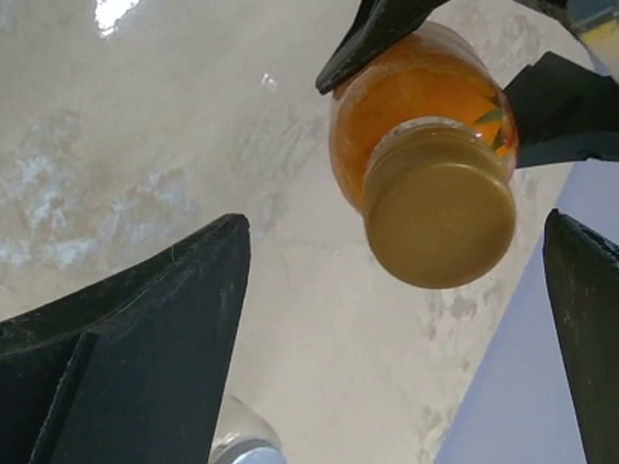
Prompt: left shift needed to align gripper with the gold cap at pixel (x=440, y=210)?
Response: no

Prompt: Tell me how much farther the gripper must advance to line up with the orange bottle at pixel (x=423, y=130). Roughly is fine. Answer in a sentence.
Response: Counting only the direction the gripper points, the orange bottle at pixel (x=423, y=130) is ahead of the jaw tips by 1 in.

